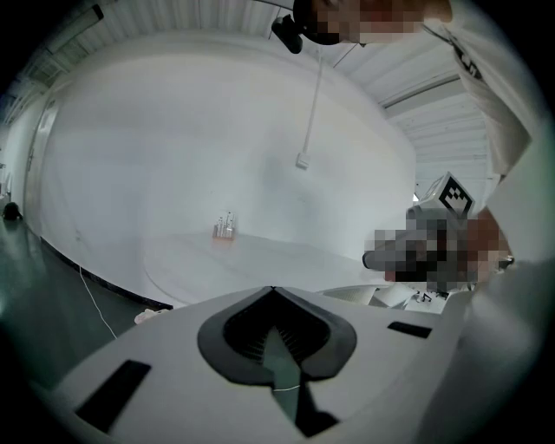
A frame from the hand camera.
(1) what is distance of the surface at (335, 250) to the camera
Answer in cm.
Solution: Approximately 103.7 centimeters
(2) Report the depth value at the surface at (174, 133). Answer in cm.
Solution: Approximately 60.2 centimeters
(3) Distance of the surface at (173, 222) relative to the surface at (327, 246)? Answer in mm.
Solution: Approximately 1112 millimeters
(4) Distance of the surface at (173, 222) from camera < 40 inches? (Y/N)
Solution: Y
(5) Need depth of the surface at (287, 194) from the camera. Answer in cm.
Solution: Approximately 85.7 centimeters
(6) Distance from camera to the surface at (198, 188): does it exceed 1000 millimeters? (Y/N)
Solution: N
